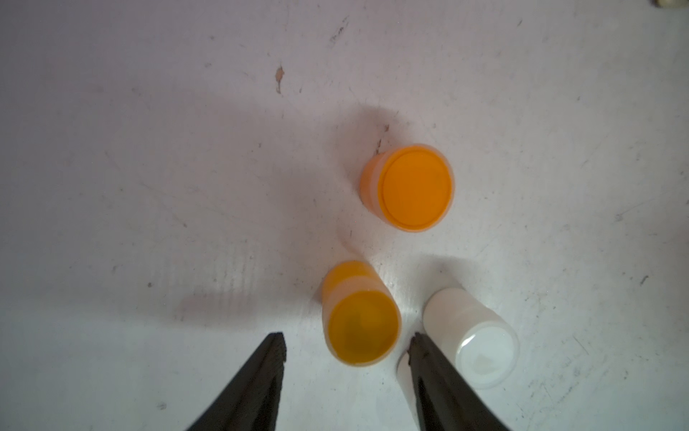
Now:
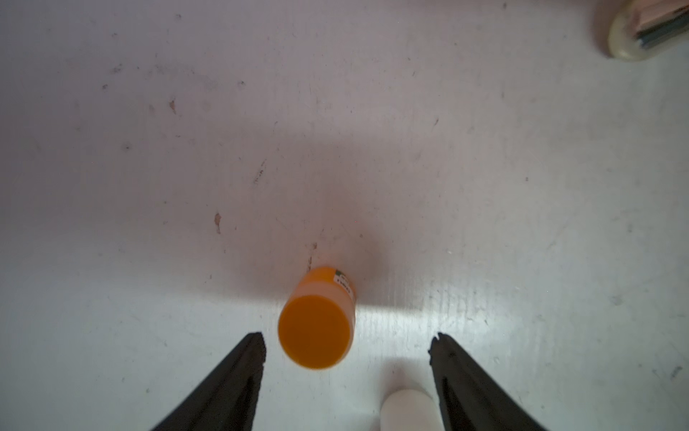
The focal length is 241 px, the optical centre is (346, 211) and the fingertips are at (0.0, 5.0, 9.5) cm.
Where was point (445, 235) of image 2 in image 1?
[508, 139]
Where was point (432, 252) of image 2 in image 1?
[494, 154]
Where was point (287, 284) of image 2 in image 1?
[350, 167]
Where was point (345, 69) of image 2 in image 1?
out of view
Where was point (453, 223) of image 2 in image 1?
[516, 129]
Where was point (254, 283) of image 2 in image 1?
[313, 160]
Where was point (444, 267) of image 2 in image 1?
[502, 170]
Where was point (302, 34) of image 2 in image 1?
out of view
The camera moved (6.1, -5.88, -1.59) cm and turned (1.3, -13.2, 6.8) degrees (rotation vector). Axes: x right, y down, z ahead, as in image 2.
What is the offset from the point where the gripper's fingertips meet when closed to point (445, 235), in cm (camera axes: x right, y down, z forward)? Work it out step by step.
In image 1: (508, 139)
Lens distortion: small
Without the rotation = (508, 139) rotated by (-1.3, 13.2, -6.8) degrees = (591, 104)
Shift in x = 591 - 445 = 146 px
Pixels from centre = 591 - 346 = 245 px
Depth = (focal length * move right - pixels from centre * move ahead) / shift = (241 * 6.1 - 245 * (-1.59)) / 146 = (1470.1 - (-389.55)) / 146 = 1859.65 / 146 = 12.7 cm
Right of the camera = (x - centre x) * depth / focal length = (445 - 346) * 12.7 / 241 = 5.2 cm
Down from the camera = (y - centre y) * depth / focal length = (235 - 211) * 12.7 / 241 = 1.3 cm
From the fingertips = (right, down, depth) - fingertips = (5.2, 1.3, 12.7) - (0.0, 5.0, 9.5) = (5.2, -3.7, 3.2) cm
Would the fingertips close on that exact spot? no
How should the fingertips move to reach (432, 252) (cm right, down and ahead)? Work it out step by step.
In image 1: (494, 154)
Lens distortion: small
Without the rotation = (494, 154) rotated by (-1.3, 13.2, -6.8) degrees = (573, 125)
Shift in x = 573 - 432 = 141 px
Pixels from centre = 573 - 346 = 227 px
Depth = (focal length * move right - pixels from centre * move ahead) / shift = (241 * 6.1 - 227 * (-1.59)) / 141 = (1470.1 - (-360.93)) / 141 = 1831.03 / 141 = 13.0 cm
Right of the camera = (x - centre x) * depth / focal length = (432 - 346) * 13.0 / 241 = 4.6 cm
Down from the camera = (y - centre y) * depth / focal length = (252 - 211) * 13.0 / 241 = 2.2 cm
From the fingertips = (right, down, depth) - fingertips = (4.6, 2.2, 13.0) - (0.0, 5.0, 9.5) = (4.6, -2.8, 3.5) cm
Would the fingertips close on that exact spot? no
